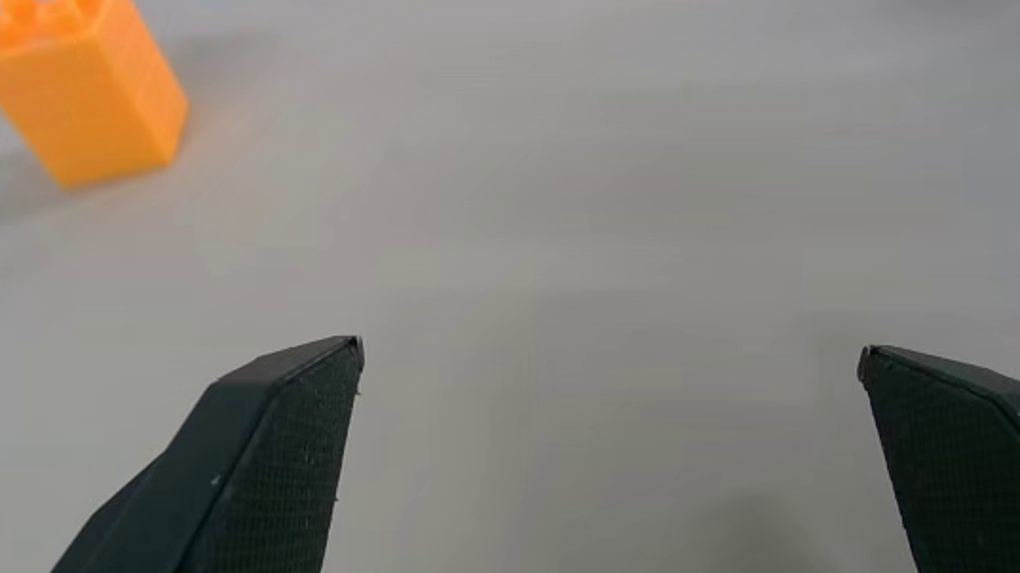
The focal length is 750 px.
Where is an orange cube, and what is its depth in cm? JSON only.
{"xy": [78, 74], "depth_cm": 19.4}
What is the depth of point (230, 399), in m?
0.073
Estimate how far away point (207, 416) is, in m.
0.071
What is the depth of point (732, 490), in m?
0.115
